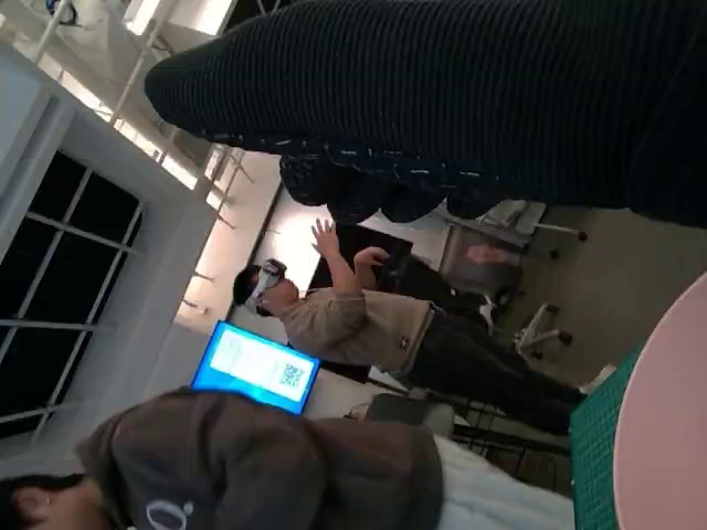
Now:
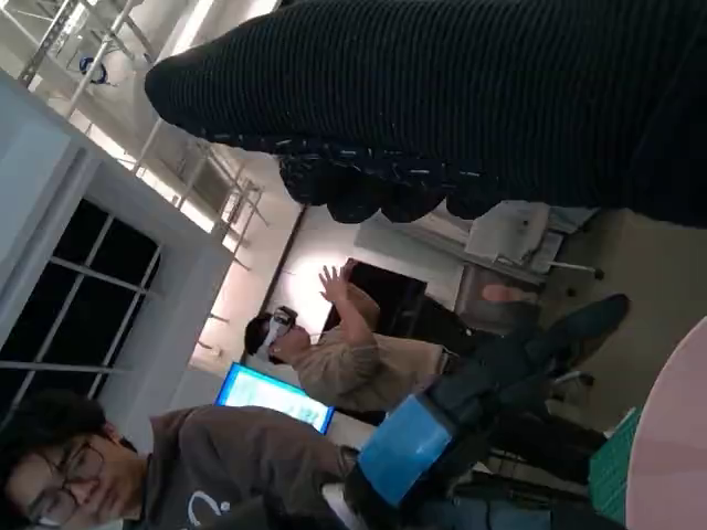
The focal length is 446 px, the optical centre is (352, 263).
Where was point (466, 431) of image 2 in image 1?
moved
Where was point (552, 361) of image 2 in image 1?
moved
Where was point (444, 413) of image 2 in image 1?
moved
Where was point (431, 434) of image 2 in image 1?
moved
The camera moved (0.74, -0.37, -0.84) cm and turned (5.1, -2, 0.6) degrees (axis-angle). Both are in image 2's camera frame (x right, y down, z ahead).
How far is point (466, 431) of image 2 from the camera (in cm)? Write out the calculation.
In image 1: it moved, so can't triangulate
Depth ~ 21.6 cm
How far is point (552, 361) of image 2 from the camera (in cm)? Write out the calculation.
In image 1: it moved, so can't triangulate
Depth ~ 22.9 cm
